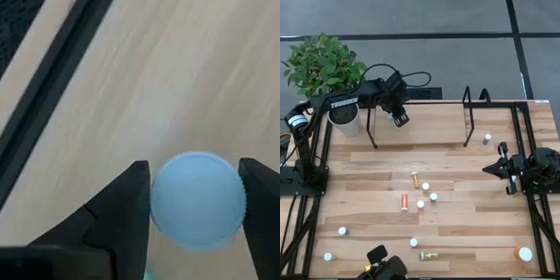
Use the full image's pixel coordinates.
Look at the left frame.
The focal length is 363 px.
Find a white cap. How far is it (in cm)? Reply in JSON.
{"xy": [197, 201], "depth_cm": 9.8}
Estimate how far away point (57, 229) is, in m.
0.065
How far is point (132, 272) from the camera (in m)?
0.076
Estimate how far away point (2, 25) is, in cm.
50.6
